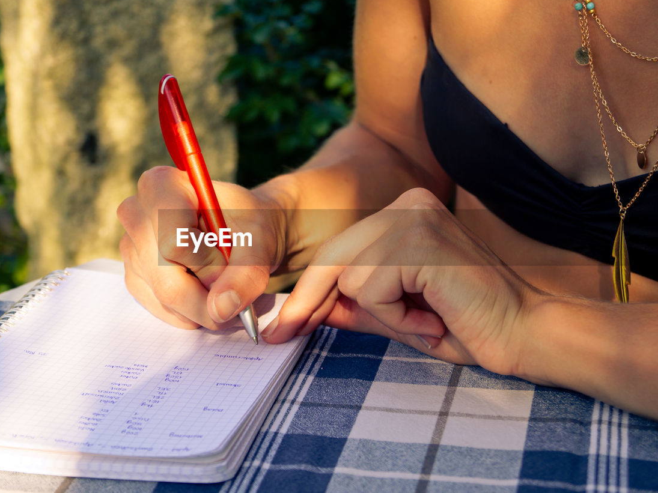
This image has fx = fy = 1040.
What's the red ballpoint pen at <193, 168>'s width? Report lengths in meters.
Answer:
~0.010 m
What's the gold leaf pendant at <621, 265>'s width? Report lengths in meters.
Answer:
~0.008 m
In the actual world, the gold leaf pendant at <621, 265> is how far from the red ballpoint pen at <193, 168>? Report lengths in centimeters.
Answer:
~21.0 cm
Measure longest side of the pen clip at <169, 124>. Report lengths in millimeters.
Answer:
~46 mm
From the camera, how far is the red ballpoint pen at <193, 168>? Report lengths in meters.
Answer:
~0.499 m
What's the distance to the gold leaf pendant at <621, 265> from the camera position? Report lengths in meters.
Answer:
~0.495 m
